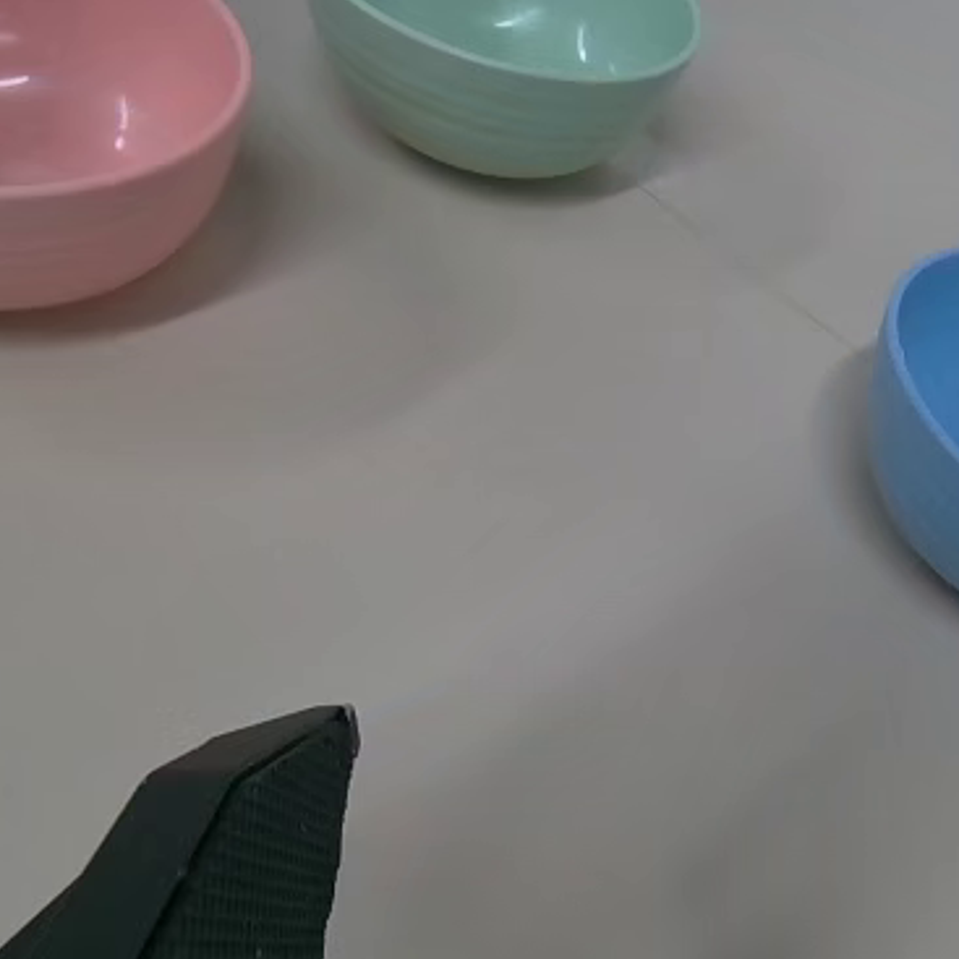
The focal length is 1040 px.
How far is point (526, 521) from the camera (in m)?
0.279
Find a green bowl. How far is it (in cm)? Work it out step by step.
Pixel: (497, 87)
Edge pixels: (351, 87), (667, 87)
Apparent span = 667 − 351 = 316 px
Actual span ≈ 9.6 cm
Depth = focal length × actual span ÷ apparent span = 1040 × 9.6 ÷ 316 = 31.6 cm
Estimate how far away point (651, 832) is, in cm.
23.6
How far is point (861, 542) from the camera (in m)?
0.317
